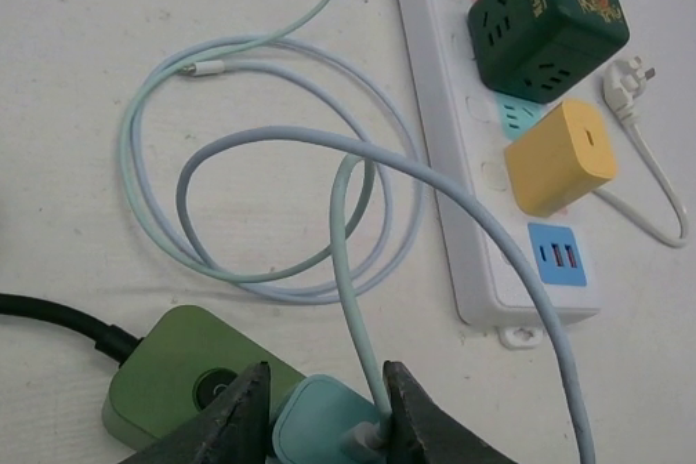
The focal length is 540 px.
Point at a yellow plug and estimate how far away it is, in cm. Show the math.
Position in the image: (564, 158)
Endpoints: (539, 123), (580, 195)
Apparent size = sqrt((580 - 539)^2 + (195 - 123)^2) = 83 px
Actual size: about 4.1 cm
Distance from the camera = focal length * actual size / apparent size = 540 * 4.1 / 83 = 26.7 cm
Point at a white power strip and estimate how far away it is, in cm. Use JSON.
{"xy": [468, 120], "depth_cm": 28.1}
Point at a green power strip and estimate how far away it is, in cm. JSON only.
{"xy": [192, 352], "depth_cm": 18.0}
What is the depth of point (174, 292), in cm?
20.9
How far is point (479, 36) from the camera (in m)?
0.297
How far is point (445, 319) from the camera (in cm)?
26.6
